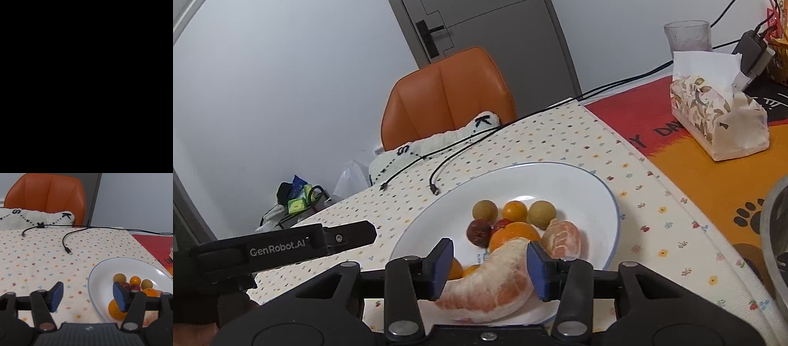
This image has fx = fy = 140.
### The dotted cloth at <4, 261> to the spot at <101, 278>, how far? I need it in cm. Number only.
21.9

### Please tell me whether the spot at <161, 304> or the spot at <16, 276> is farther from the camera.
spot at <16, 276>

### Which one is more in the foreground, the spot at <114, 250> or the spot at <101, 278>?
spot at <101, 278>

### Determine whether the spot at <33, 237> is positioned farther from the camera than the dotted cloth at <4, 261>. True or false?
true

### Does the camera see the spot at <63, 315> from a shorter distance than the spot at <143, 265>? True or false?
true

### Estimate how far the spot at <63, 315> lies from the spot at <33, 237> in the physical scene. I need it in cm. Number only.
26.3

